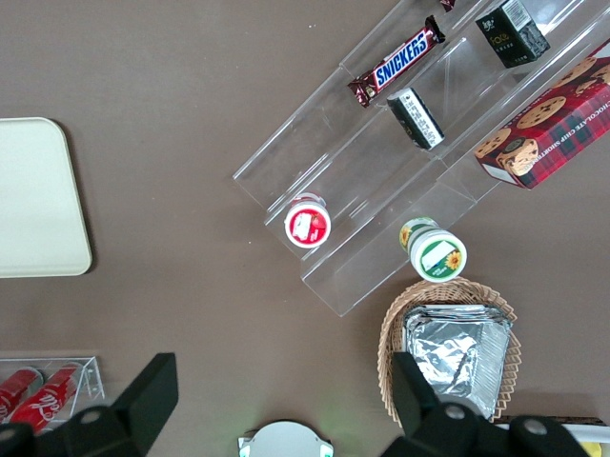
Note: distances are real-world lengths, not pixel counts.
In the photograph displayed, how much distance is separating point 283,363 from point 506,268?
416mm

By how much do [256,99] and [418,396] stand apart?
20.36 inches

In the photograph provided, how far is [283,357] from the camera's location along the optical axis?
26.72 inches

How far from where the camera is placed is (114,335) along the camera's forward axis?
26.46 inches

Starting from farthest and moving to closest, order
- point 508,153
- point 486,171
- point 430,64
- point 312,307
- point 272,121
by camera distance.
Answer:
point 312,307 → point 272,121 → point 430,64 → point 486,171 → point 508,153

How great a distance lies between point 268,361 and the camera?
68.1cm

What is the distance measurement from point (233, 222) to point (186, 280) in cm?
13.4

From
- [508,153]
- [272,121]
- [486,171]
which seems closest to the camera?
[508,153]

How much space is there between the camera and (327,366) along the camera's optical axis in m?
0.682

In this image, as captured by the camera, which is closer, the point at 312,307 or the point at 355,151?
the point at 355,151

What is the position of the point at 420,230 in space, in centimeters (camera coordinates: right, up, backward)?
(11.8, -0.6, -40.6)

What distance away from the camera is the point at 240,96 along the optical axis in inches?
21.86

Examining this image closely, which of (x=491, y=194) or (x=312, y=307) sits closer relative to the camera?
(x=491, y=194)

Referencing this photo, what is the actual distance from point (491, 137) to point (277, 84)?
11.75 inches

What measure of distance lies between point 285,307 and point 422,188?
305mm

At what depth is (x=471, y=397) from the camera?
0.612 metres

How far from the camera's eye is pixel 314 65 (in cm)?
54.4

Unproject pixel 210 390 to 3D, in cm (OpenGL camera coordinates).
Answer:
(-18.5, -30.5, -70.0)

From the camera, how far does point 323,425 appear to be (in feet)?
2.364

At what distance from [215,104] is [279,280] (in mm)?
296

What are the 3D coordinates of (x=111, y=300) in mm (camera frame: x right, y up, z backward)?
(-340, -128, -650)

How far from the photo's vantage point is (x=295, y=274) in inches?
24.91

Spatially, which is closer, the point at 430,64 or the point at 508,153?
the point at 508,153
